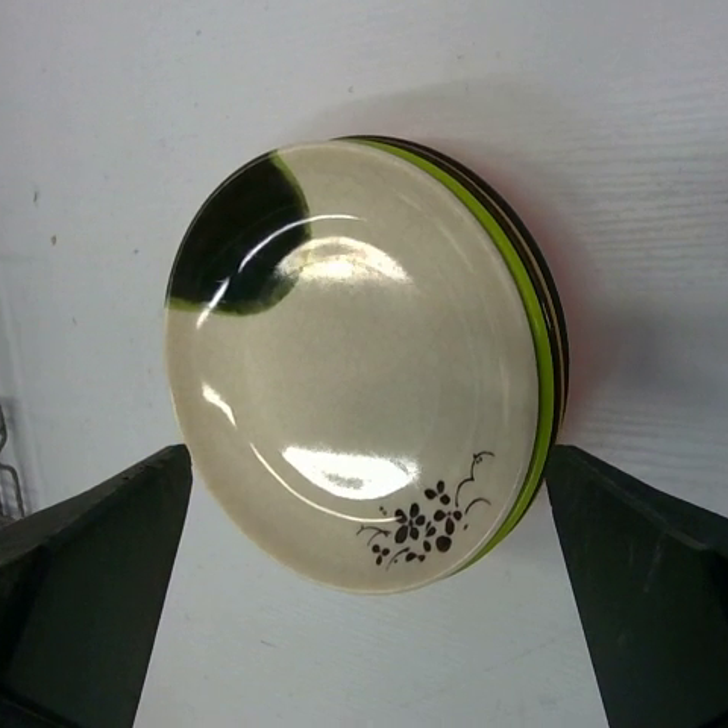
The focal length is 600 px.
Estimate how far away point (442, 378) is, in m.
0.19
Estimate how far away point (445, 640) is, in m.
0.25
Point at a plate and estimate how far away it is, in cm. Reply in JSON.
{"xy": [367, 342], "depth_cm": 20.2}
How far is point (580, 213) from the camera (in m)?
0.19
